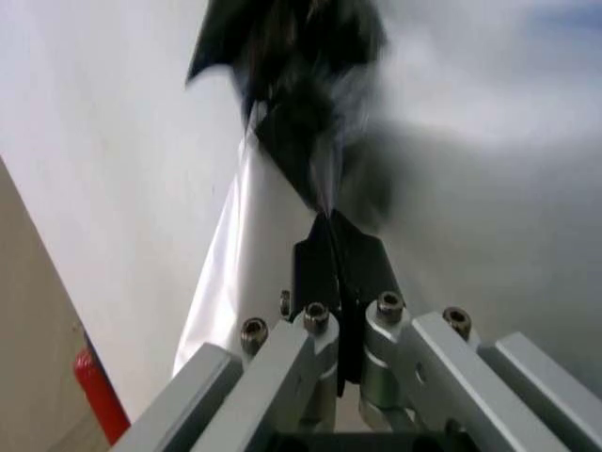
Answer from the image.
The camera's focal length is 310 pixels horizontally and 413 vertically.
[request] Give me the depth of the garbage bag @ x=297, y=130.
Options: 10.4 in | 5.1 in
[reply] 5.1 in
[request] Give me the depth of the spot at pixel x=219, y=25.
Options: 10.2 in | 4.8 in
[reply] 4.8 in
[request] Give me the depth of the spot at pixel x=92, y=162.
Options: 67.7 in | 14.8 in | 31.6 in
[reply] 14.8 in
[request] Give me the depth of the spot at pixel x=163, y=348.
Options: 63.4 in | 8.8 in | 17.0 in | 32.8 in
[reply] 17.0 in
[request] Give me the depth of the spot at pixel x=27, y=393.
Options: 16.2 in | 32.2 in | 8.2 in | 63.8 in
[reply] 63.8 in
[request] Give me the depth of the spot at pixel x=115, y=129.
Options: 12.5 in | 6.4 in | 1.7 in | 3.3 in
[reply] 12.5 in
